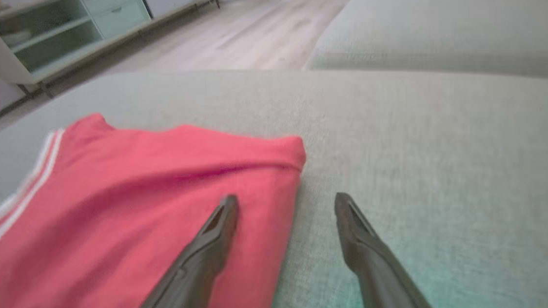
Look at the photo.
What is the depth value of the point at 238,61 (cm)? around 145.2 centimetres
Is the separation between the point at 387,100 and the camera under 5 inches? nope
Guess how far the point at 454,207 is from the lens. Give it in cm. around 11.7 centimetres
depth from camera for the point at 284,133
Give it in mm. around 192 millimetres
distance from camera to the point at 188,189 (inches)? around 4.6 inches
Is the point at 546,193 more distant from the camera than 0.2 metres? nope
